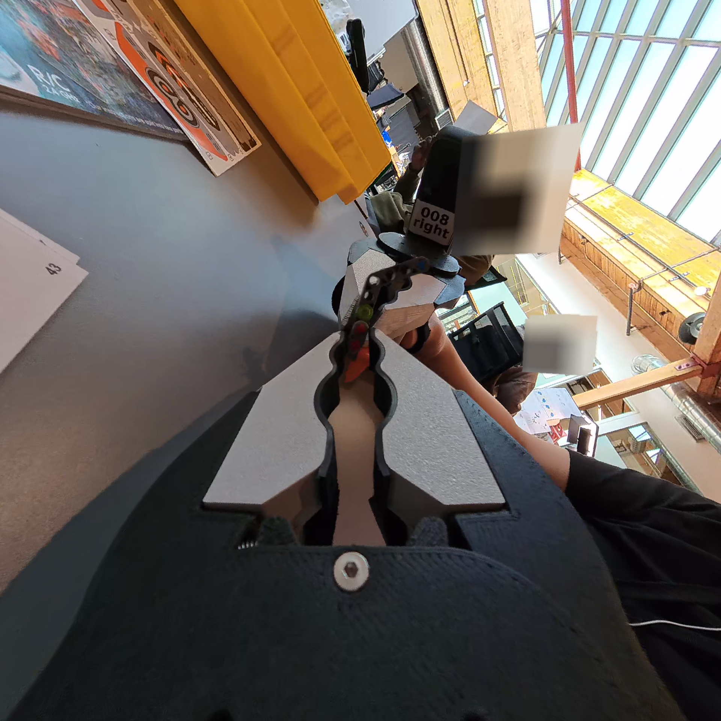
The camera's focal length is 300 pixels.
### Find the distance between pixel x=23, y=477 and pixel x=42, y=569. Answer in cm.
approximately 2.2cm

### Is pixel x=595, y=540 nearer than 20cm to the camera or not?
no

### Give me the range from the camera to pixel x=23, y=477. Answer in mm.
approximately 73mm

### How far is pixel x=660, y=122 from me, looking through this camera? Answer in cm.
approximately 474.1cm

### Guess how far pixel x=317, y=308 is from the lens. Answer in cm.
approximately 25.5cm

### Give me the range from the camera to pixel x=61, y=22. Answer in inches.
approximately 5.5in

